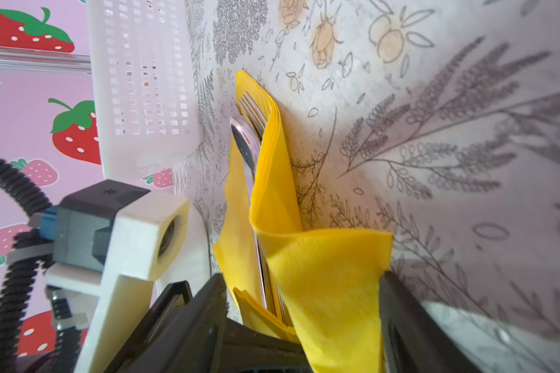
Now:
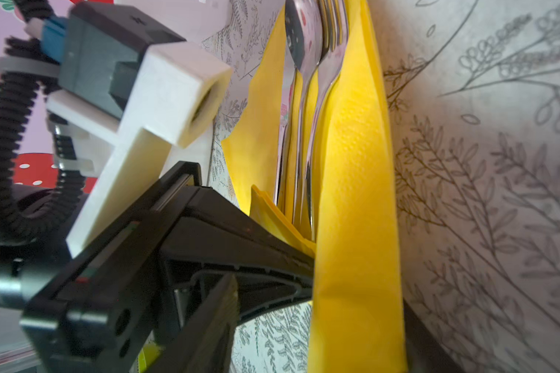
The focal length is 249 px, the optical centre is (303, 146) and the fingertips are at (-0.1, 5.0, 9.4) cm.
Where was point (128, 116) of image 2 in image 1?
[107, 269]
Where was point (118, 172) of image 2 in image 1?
[105, 319]
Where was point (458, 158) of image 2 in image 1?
[362, 222]
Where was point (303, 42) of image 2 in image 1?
[251, 155]
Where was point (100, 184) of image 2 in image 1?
[90, 334]
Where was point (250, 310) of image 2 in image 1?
out of view
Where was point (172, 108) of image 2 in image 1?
[140, 251]
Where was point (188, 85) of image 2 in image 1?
[150, 231]
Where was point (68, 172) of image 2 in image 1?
[65, 330]
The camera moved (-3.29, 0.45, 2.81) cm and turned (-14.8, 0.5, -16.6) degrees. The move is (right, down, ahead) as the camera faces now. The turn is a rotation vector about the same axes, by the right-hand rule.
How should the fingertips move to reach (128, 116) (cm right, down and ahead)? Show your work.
In image 1: (107, 269)
Lens distortion: small
With the camera's turn undone = (107, 269) rotated by (14.8, -0.5, 16.6) degrees = (99, 142)
Shift in x = 99 - 128 = -29 px
Pixels from centre = 99 - 303 = -204 px
Depth = (focal length * move right - pixels from centre * move ahead) / shift = (249 * (-3.29) - (-204) * 2.81) / (-29) = (-819.21 - (-573.24)) / (-29) = -245.97 / (-29) = 8.5 cm
Right of the camera = (x - centre x) * depth / focal length = (128 - 303) * 8.5 / 249 = -6.0 cm
Down from the camera = (y - centre y) * depth / focal length = (116 - 146) * 8.5 / 249 = -1.0 cm
Offset = (right, down, depth) - fingertips = (-6.0, -1.0, 8.5) - (-0.1, 5.0, 9.4) = (-5.9, -6.0, -0.9) cm
If I closed now, would that point be between the fingertips? no
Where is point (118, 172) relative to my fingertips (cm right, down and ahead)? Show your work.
In image 1: (105, 319)
Lens distortion: small
With the camera's turn undone = (105, 319) rotated by (14.8, -0.5, 16.6) degrees = (93, 183)
Shift in x = 93 - 118 = -25 px
Pixels from centre = 93 - 303 = -210 px
Depth = (focal length * move right - pixels from centre * move ahead) / shift = (249 * (-3.29) - (-210) * 2.81) / (-25) = (-819.21 - (-590.1)) / (-25) = -229.11 / (-25) = 9.2 cm
Right of the camera = (x - centre x) * depth / focal length = (118 - 303) * 9.2 / 249 = -6.8 cm
Down from the camera = (y - centre y) * depth / focal length = (172 - 146) * 9.2 / 249 = 1.0 cm
Offset = (right, down, depth) - fingertips = (-6.8, 1.0, 9.2) - (-0.1, 5.0, 9.4) = (-6.7, -4.0, -0.2) cm
If I closed now, would that point be between the fingertips? no
